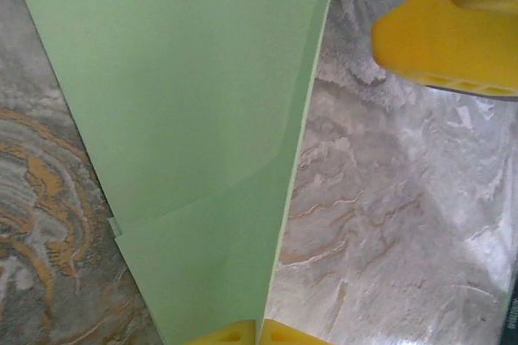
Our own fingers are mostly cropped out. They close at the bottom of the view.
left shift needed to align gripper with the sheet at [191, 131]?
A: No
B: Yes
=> B
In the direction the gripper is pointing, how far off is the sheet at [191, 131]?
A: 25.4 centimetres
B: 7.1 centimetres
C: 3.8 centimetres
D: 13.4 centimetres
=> C
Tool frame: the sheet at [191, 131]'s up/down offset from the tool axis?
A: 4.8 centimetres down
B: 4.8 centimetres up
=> B
